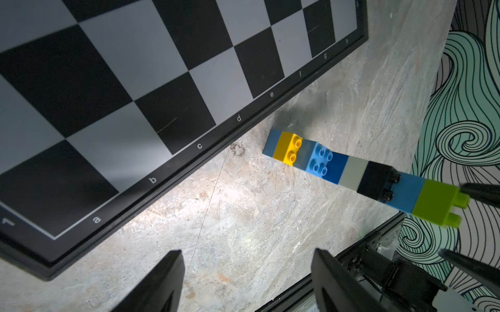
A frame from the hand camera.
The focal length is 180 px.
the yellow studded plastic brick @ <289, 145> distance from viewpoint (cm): 19
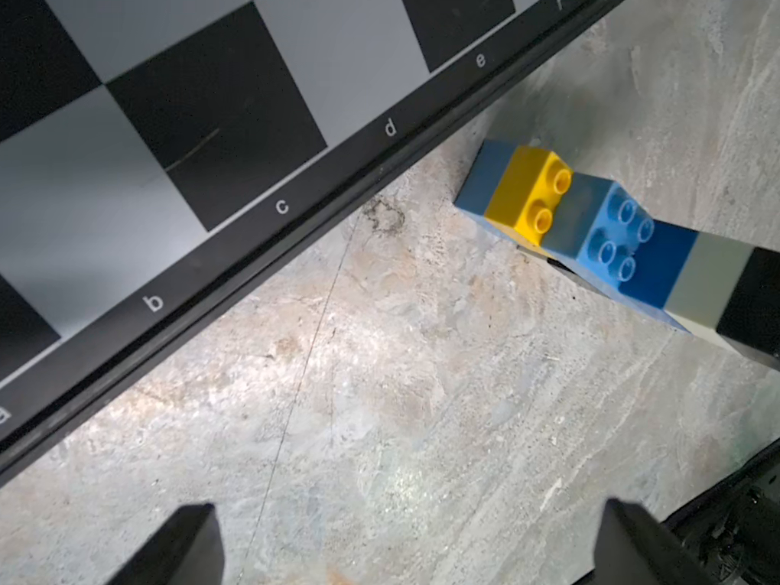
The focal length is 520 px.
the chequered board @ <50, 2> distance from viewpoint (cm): 11
